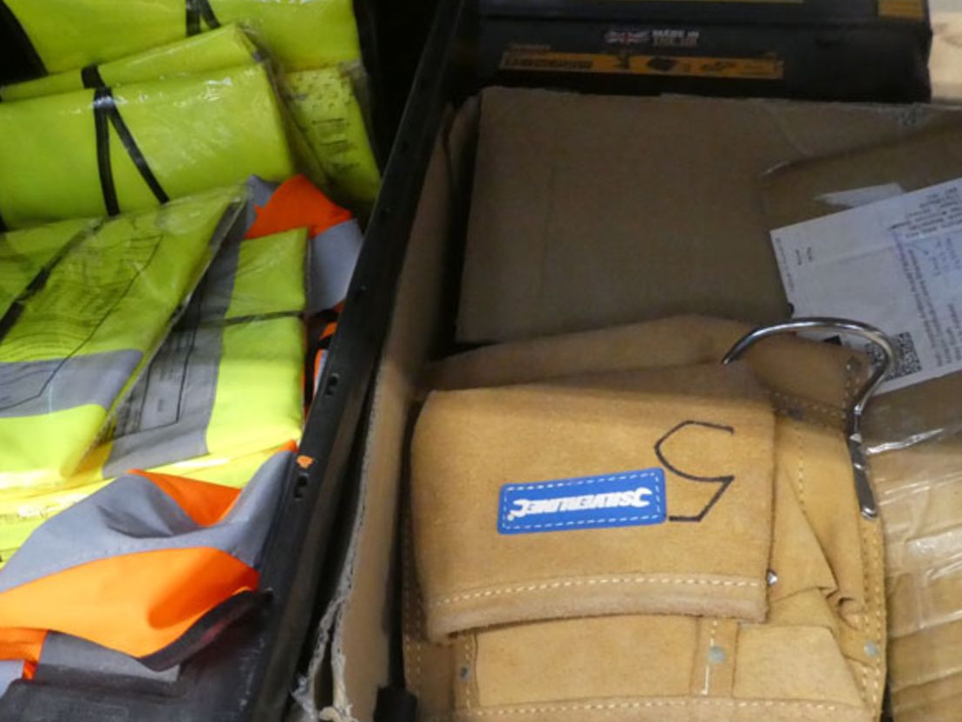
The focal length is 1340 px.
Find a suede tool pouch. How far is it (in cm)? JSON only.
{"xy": [595, 497], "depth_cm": 73.0}
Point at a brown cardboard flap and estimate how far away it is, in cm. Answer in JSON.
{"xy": [631, 209], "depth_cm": 89.5}
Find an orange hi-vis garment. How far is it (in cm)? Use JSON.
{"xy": [12, 616], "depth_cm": 59.8}
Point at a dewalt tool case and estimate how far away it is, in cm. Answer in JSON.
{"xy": [711, 1], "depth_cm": 101.9}
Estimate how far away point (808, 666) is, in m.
0.686
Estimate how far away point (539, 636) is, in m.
0.718
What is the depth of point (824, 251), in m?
0.881
